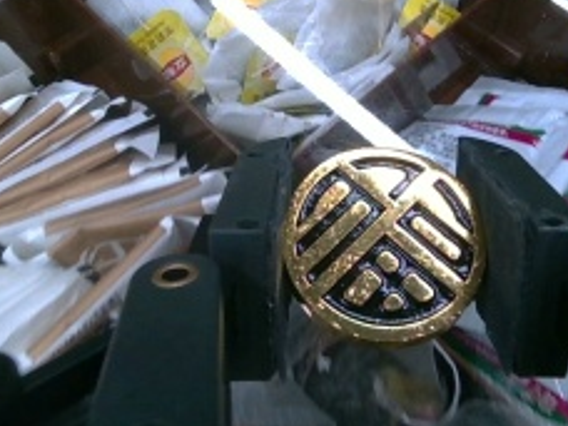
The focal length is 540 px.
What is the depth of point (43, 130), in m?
0.184
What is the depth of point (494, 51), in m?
0.225
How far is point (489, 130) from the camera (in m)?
0.182
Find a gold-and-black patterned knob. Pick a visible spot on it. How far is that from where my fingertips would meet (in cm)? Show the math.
Where the fingertips would meet: pixel (371, 173), depth ≈ 11.2 cm
Gold-and-black patterned knob: pixel (382, 247), depth ≈ 8.8 cm
Forward = object depth - fingertip depth = 8.8 - 11.2 = -2.4 cm
Right of the fingertips ≈ 0.0 cm
Down from the fingertips ≈ 1.1 cm
Total distance = sqrt(forward^2 + right^2 + down^2) = sqrt((-2.4)^2 + 0.0^2 + 1.1^2) = 2.6 cm
